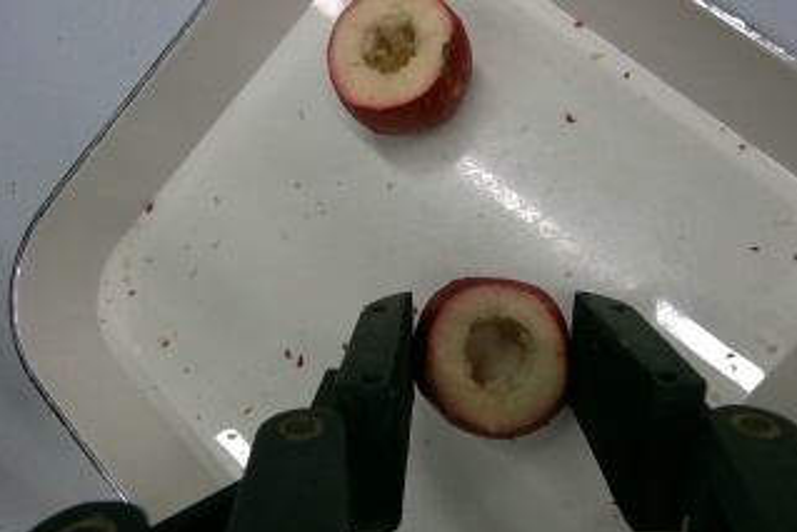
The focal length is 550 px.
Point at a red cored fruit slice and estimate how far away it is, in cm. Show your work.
Location: (398, 56)
Edge pixels: (328, 67), (470, 67)
Size in the image = 470 − 328 = 142 px
Physical size ≈ 2.9 cm
Depth = focal length × physical size ÷ size in the image = 550 × 2.9 ÷ 142 = 11.2 cm
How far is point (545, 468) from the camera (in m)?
0.111
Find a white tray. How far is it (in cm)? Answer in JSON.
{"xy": [728, 198], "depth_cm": 10.8}
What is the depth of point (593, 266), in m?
0.112
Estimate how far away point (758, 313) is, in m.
0.105
